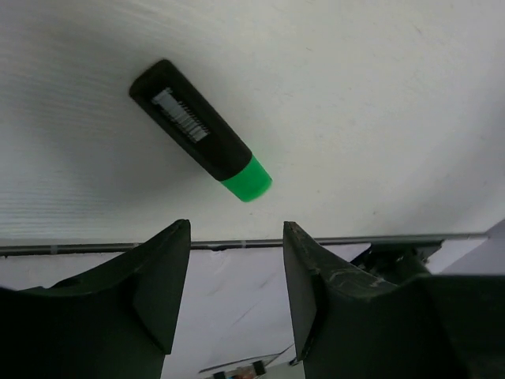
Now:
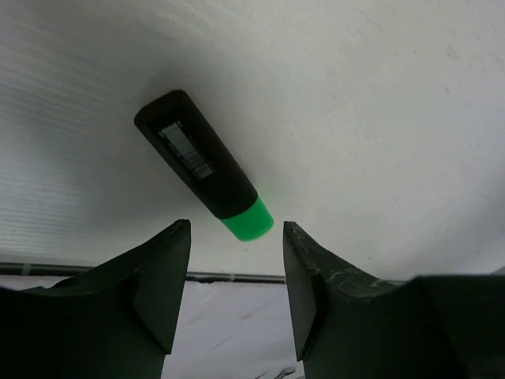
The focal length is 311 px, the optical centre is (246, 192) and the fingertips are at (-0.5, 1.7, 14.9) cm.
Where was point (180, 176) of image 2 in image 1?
[176, 140]
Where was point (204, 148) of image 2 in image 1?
[195, 112]
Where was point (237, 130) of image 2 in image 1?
[224, 93]
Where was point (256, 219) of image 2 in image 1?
[254, 178]
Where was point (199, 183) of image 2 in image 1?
[195, 146]
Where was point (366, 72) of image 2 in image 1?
[335, 21]
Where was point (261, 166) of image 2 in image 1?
[252, 126]
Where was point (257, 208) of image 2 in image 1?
[253, 167]
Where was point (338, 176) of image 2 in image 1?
[328, 129]
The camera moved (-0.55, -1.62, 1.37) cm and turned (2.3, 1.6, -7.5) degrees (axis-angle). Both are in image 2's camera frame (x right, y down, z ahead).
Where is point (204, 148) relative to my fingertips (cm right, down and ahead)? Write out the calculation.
Same point in image 1: (195, 112)
Lens distortion: small
Without the rotation = (195, 112) rotated by (-2.3, -1.6, 7.5) degrees = (197, 118)
Shift in y = 118 - 148 = -30 px
Pixels from centre = 118 - 192 = -74 px
Depth = (focal length * move down - pixels from centre * move ahead) / shift = (311 * (-1.62) - (-74) * 1.37) / (-30) = (-503.82 - (-101.38)) / (-30) = -402.44 / (-30) = 13.4 cm
Right of the camera = (x - centre x) * depth / focal length = (204 - 246) * 13.4 / 311 = -1.8 cm
Down from the camera = (y - centre y) * depth / focal length = (148 - 192) * 13.4 / 311 = -1.9 cm
From the fingertips = (right, down, depth) - fingertips = (-1.8, -1.9, 13.4) - (-0.5, 1.7, 14.9) = (-1.3, -3.6, -1.5) cm
Between the fingers? no
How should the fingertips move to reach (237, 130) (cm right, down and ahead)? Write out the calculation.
Same point in image 1: (224, 93)
Lens distortion: small
Without the rotation = (224, 93) rotated by (-2.3, -1.6, 7.5) degrees = (228, 104)
Shift in y = 104 - 130 = -26 px
Pixels from centre = 104 - 192 = -88 px
Depth = (focal length * move down - pixels from centre * move ahead) / shift = (311 * (-1.62) - (-88) * 1.37) / (-26) = (-503.82 - (-120.56)) / (-26) = -383.26 / (-26) = 14.7 cm
Right of the camera = (x - centre x) * depth / focal length = (237 - 246) * 14.7 / 311 = -0.4 cm
Down from the camera = (y - centre y) * depth / focal length = (130 - 192) * 14.7 / 311 = -2.9 cm
From the fingertips = (right, down, depth) - fingertips = (-0.4, -2.9, 14.7) - (-0.5, 1.7, 14.9) = (0.1, -4.6, -0.2) cm
Between the fingers? no
